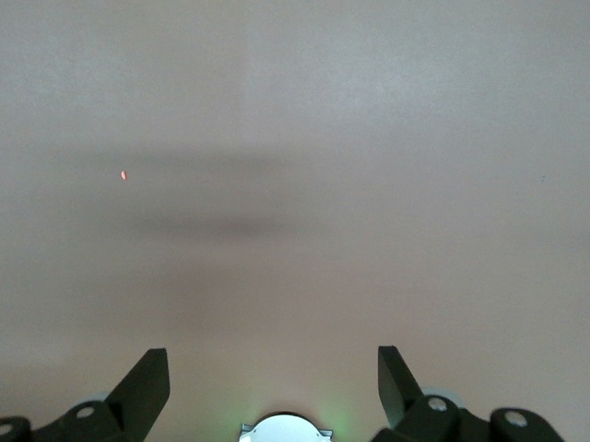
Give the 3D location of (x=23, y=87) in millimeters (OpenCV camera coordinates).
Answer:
(-423, -209, 546)

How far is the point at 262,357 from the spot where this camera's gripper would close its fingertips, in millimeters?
552

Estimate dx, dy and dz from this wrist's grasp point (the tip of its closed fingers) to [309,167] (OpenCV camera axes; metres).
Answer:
(0.030, -0.147, 0.401)

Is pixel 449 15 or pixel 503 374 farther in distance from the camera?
pixel 503 374

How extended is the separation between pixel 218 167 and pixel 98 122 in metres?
0.201

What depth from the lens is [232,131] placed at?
553 mm

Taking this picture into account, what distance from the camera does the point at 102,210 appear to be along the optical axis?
0.601 m

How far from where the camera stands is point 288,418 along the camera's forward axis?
2.285 ft

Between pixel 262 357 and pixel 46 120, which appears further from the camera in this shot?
pixel 262 357

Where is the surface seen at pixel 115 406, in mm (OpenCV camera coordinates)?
(-58, 59, 112)

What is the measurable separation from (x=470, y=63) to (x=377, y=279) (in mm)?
362

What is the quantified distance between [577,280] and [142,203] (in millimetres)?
748

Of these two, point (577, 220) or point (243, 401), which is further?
point (243, 401)

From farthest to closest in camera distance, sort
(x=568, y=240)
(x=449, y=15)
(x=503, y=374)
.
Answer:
1. (x=503, y=374)
2. (x=568, y=240)
3. (x=449, y=15)

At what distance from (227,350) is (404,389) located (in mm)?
614

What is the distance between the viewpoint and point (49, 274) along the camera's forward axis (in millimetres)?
642

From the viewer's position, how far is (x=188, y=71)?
0.529 metres

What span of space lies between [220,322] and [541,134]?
24.15 inches

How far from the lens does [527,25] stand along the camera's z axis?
0.491 metres

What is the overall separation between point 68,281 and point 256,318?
1.145 feet

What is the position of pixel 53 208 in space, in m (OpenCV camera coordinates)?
(-0.417, -0.024, 0.603)

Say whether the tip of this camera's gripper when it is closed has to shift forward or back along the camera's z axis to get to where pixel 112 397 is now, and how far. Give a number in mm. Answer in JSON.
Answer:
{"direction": "back", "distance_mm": 48}

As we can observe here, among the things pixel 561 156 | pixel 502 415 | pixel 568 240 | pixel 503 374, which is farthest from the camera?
pixel 503 374

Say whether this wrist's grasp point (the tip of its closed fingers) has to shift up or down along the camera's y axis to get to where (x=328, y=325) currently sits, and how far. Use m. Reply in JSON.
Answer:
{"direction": "down", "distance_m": 0.128}

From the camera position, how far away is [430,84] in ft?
1.706

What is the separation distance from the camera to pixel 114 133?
561 millimetres

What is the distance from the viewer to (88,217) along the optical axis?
60.6cm
